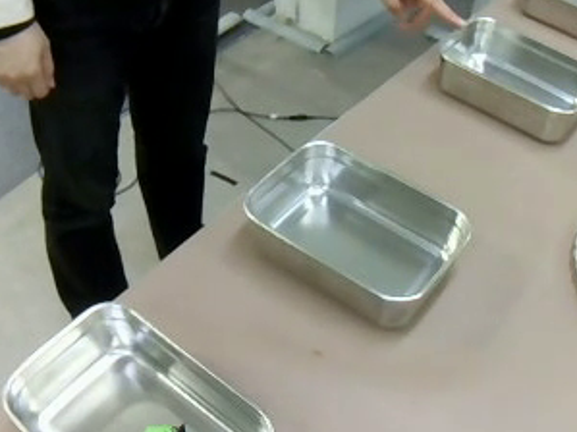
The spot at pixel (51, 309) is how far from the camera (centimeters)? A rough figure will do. ~168 cm
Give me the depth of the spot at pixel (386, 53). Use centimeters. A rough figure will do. ~247 cm
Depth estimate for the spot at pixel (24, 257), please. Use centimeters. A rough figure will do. ~179 cm
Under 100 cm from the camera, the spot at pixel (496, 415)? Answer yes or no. Yes
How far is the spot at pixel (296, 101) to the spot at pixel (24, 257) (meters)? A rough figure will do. ~0.99 m
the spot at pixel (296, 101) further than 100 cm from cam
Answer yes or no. Yes
